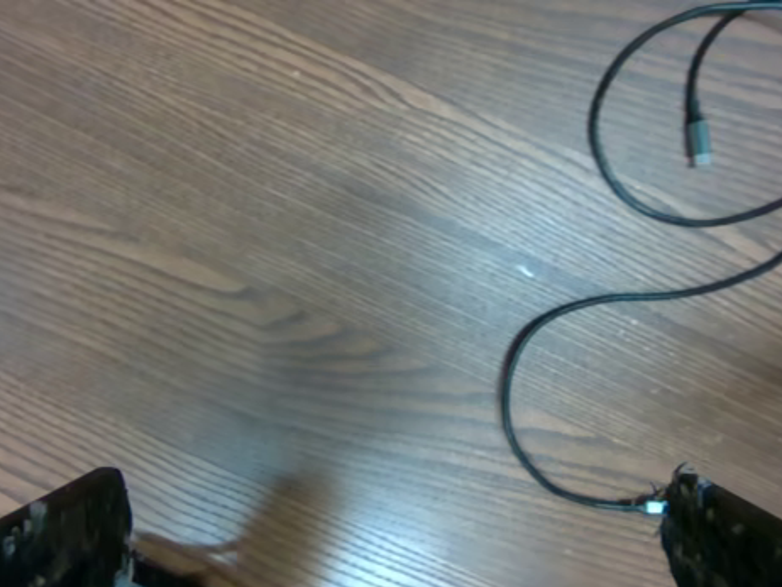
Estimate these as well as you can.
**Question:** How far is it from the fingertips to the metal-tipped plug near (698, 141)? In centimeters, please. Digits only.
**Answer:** 34.5

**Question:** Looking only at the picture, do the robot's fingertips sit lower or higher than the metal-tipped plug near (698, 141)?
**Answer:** lower

